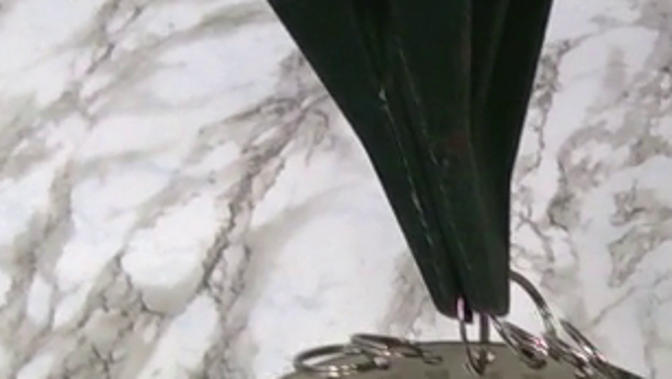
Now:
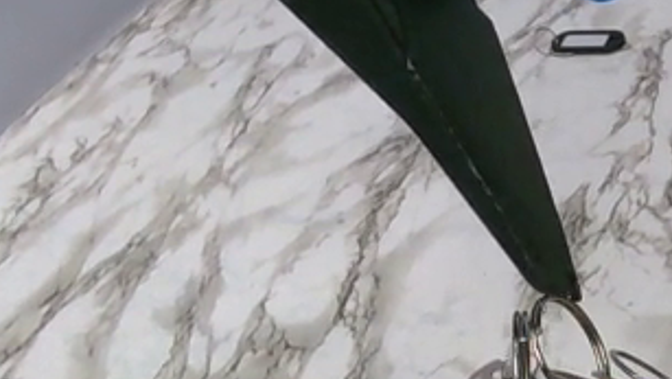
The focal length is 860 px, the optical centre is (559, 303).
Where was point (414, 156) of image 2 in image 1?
[297, 124]
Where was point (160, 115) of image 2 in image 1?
[6, 17]
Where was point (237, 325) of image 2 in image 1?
[87, 277]
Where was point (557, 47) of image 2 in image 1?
hidden
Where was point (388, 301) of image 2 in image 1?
[258, 276]
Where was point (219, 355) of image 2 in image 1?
[65, 308]
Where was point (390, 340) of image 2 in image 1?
[258, 319]
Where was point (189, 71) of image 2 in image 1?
out of view
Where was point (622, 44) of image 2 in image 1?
hidden
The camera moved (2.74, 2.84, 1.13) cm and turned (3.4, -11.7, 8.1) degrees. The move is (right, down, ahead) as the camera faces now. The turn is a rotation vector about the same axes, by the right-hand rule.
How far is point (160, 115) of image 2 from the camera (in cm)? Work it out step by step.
Match in image 1: (6, 17)
Lens distortion: too large to triangulate
Depth by eye ≈ 62.0 cm
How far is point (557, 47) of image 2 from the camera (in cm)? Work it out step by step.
Match in image 1: hidden, so can't triangulate
Depth by eye ≈ 54.7 cm
